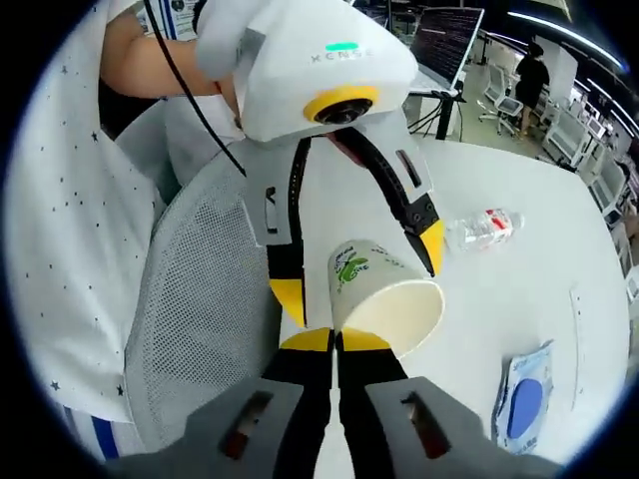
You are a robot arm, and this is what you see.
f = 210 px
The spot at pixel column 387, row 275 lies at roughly 11.2 cm from the camera.
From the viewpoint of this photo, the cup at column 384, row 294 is 10.3 cm away.
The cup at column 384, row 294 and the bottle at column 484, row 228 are 25.8 cm apart.
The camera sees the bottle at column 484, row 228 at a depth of 25.6 cm.
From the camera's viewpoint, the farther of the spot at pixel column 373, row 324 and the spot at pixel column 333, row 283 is the spot at pixel column 333, row 283.
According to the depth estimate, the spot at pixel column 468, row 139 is 175.4 cm from the camera.
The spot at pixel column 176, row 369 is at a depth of 15.4 cm.
